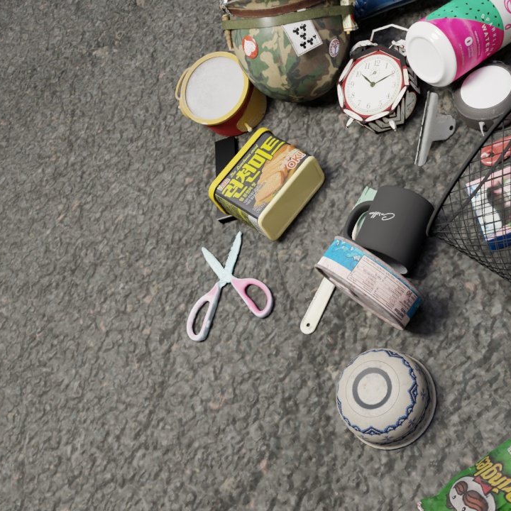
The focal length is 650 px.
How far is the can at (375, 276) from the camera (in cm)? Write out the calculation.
Opposite edges: (326, 250), (414, 314)
Physical size: about 12.8 cm
Apparent size = sqrt((414 - 326)^2 + (314 - 250)^2) = 109 px
Depth = focal length * physical size / apparent size = 650 * 12.8 / 109 = 76.3 cm
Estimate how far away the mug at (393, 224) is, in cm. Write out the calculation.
Opposite edges: (353, 208), (421, 252)
Physical size: about 10.3 cm
Apparent size = sqrt((421 - 353)^2 + (252 - 208)^2) = 81 px
Depth = focal length * physical size / apparent size = 650 * 10.3 / 81 = 82.7 cm
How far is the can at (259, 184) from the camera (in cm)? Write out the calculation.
Opposite edges: (296, 147), (237, 219)
Physical size: about 13.2 cm
Apparent size = sqrt((296 - 237)^2 + (219 - 147)^2) = 93 px
Depth = focal length * physical size / apparent size = 650 * 13.2 / 93 = 92.3 cm
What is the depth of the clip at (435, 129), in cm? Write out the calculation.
Opposite edges: (434, 91), (420, 166)
Physical size: about 10.2 cm
Apparent size = sqrt((434 - 420)^2 + (166 - 91)^2) = 76 px
Depth = focal length * physical size / apparent size = 650 * 10.2 / 76 = 87.2 cm
